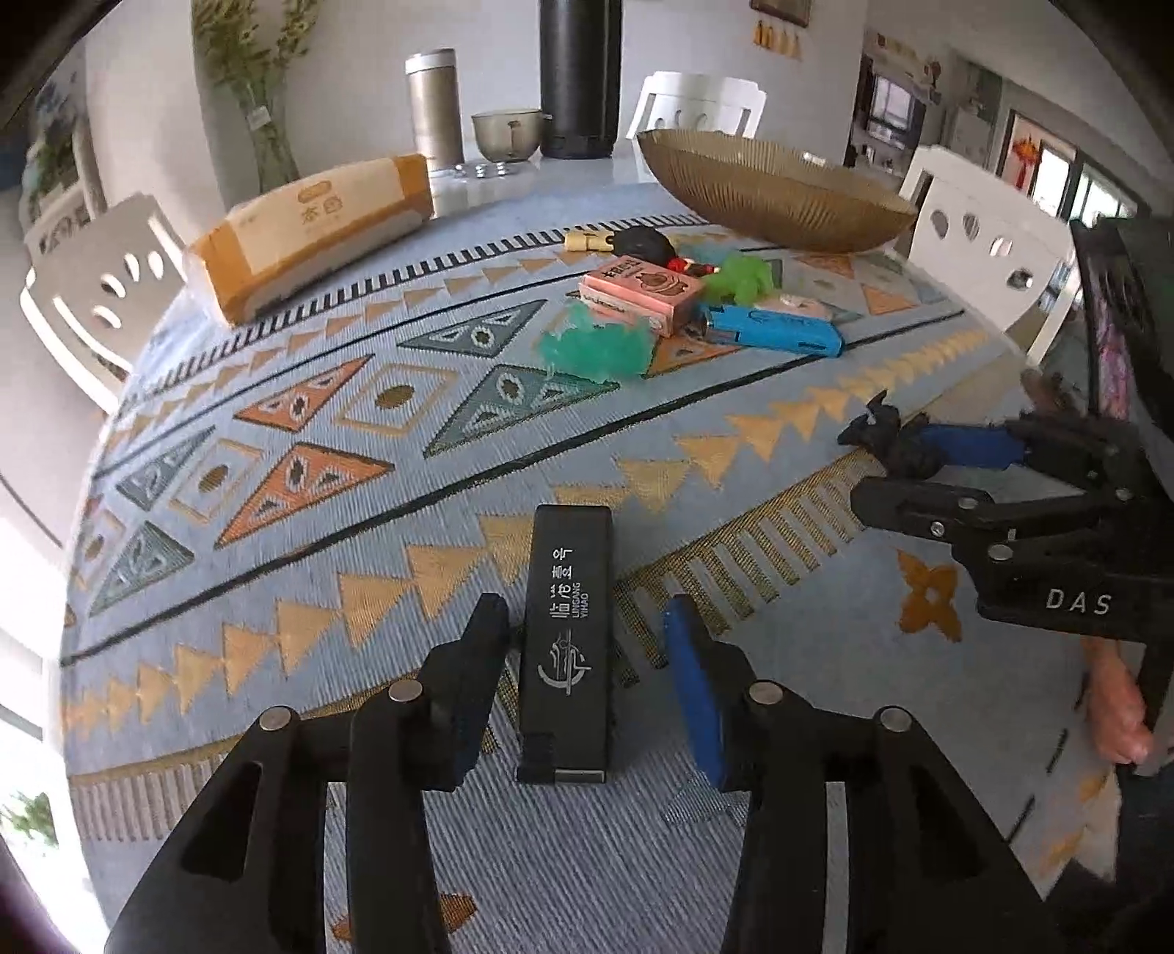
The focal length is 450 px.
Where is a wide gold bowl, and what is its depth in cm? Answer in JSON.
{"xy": [752, 187], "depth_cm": 24.2}
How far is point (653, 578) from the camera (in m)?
0.136
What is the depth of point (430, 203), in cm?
30.9
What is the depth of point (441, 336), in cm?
21.9
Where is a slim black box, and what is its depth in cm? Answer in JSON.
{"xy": [564, 707], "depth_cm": 10.2}
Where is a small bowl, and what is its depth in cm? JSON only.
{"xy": [507, 133], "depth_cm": 47.1}
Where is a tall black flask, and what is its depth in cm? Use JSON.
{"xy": [569, 107], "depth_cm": 46.4}
